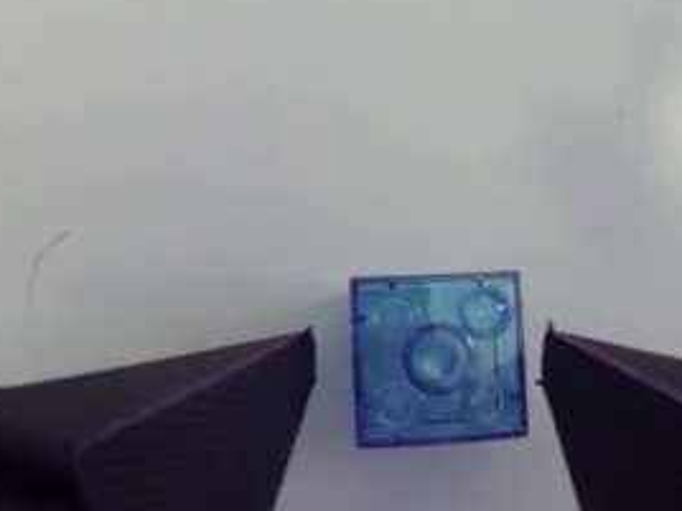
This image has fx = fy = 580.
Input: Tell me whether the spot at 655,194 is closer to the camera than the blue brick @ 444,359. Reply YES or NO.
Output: NO
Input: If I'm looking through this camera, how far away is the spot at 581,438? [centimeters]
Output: 9
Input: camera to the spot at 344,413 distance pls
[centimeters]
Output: 14
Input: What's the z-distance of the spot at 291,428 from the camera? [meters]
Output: 0.12
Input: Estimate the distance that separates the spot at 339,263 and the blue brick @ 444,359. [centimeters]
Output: 4
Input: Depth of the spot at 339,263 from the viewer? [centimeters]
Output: 14
